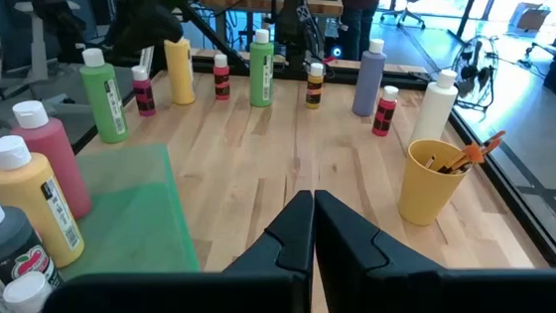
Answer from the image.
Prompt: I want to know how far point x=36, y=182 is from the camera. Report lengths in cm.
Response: 32.0 cm

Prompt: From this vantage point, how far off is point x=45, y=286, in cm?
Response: 27.1 cm

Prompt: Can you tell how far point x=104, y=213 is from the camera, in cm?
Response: 46.0 cm

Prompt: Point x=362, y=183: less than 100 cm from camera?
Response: Yep

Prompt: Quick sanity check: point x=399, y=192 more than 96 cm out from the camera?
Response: Nope

